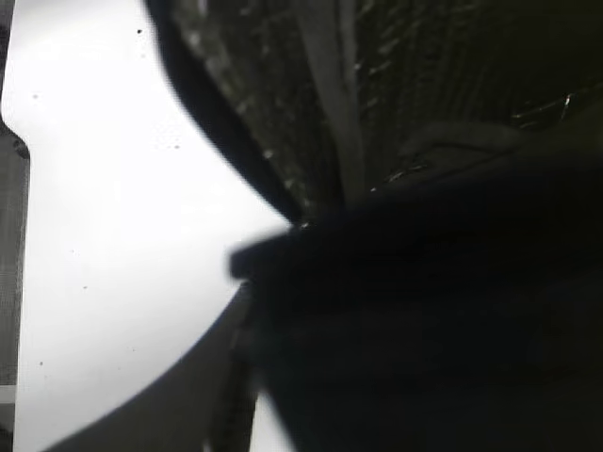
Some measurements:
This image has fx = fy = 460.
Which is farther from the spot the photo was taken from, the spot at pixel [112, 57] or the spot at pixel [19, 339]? The spot at pixel [112, 57] lies farther out.
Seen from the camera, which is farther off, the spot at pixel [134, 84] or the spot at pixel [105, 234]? The spot at pixel [134, 84] lies farther out.
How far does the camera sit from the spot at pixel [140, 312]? That's 7.7 in.
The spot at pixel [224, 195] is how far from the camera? About 8.5 in.
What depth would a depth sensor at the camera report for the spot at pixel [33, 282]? That's 8.6 in.
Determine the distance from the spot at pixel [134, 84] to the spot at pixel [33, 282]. I'd say 5.1 in.
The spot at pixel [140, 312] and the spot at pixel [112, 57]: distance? 7.4 in
